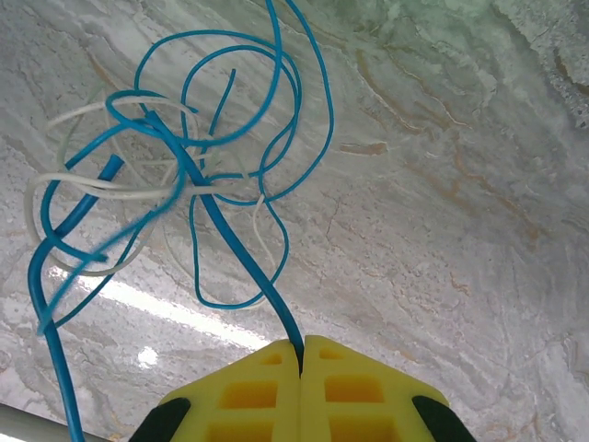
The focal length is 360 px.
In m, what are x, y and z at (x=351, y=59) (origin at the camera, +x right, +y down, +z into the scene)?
(0.028, -0.083, 0.182)

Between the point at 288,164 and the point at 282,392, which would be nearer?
the point at 282,392

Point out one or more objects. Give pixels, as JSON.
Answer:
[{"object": "cream strands", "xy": [101, 184]}]

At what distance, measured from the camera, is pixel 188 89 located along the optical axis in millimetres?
180

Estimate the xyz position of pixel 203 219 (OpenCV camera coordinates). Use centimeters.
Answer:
(-4.7, -0.1, 18.5)

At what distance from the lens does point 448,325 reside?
7.64 inches

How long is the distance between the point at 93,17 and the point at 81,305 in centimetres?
14.5

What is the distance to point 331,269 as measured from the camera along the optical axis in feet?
0.621

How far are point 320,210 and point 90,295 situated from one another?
0.127m

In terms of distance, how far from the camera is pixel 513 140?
18.8cm

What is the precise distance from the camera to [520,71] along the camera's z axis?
0.186 meters

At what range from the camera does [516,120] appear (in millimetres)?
188

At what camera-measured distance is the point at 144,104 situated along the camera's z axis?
17.9 centimetres

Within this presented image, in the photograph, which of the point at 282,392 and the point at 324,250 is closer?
the point at 282,392

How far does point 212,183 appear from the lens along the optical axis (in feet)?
0.602

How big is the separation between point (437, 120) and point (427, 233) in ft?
0.195

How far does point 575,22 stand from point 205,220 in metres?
0.217

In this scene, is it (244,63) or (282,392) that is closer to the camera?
(282,392)
